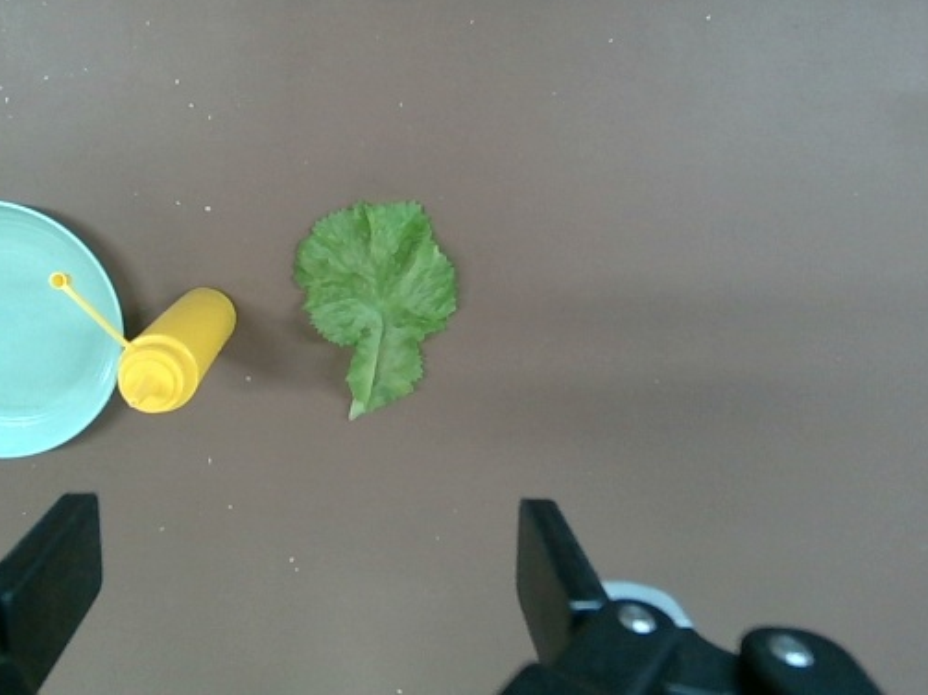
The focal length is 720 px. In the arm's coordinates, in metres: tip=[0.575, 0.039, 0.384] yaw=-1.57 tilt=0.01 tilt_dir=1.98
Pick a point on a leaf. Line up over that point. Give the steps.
Leaf: pixel (377, 279)
Where the gripper would land: (349, 274)
Offset right in the picture ≈ 0.021 m
Offset up in the picture ≈ -0.004 m
Picture right, in the arm's axes = (cos(yaw), sin(yaw)) = (cos(-1.57), sin(-1.57)) = (0.001, -1.000)
Picture up, in the arm's axes = (-sin(yaw), cos(yaw)) = (1.000, 0.001)
Move = offset right × picture right + offset up × picture up = 0.021 × (0.001, -1.000) + (-0.004) × (1.000, 0.001) = (-0.004, -0.021) m
Goal = tip + move = (0.575, 0.039) + (-0.004, -0.021) = (0.571, 0.018) m
Distance to move = √((-0.004)² + (-0.021)²) = 0.021 m
Lined up already (within 0.02 m)? 0.021 ≥ 0.02, so no
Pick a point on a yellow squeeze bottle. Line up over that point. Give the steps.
Yellow squeeze bottle: pixel (166, 362)
Where the gripper would land: (349, 274)
Offset right in the picture ≈ -0.100 m
Offset up in the picture ≈ -0.029 m
Picture right, in the arm's axes = (cos(yaw), sin(yaw)) = (cos(-1.57), sin(-1.57)) = (0.001, -1.000)
Picture up, in the arm's axes = (-sin(yaw), cos(yaw)) = (1.000, 0.001)
Move = offset right × picture right + offset up × picture up = -0.100 × (0.001, -1.000) + (-0.029) × (1.000, 0.001) = (-0.029, 0.100) m
Goal = tip + move = (0.575, 0.039) + (-0.029, 0.100) = (0.546, 0.139) m
Distance to move = √((-0.029)² + 0.100²) = 0.104 m
Lined up already (within 0.02 m)? 0.104 ≥ 0.02, so no
